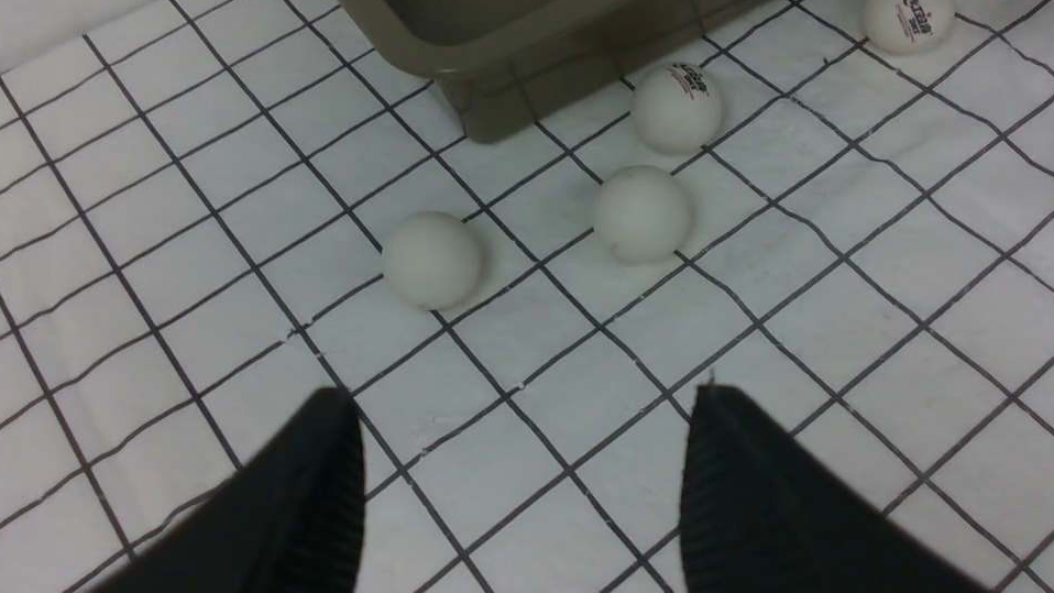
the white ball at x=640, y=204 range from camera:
15.5 in
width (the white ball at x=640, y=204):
1.5 in
